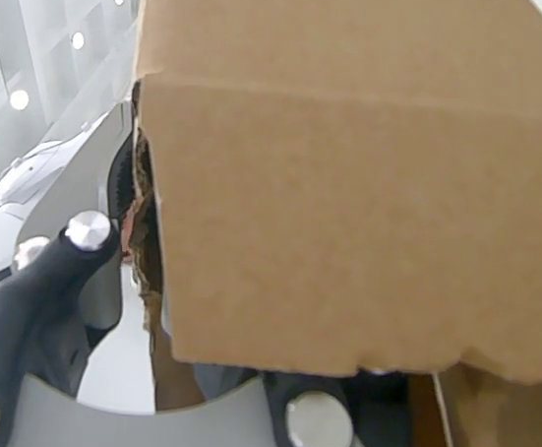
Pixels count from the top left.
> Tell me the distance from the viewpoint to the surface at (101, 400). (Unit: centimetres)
Roughly 40.3 cm.
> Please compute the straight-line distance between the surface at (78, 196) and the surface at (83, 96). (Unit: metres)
Looks like 6.348 m.
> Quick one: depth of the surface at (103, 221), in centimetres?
8.3 cm from the camera.
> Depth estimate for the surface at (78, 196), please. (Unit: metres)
It's about 0.090 m away.
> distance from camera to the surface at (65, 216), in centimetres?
Around 8.7 cm.
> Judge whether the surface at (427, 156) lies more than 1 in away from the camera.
Yes
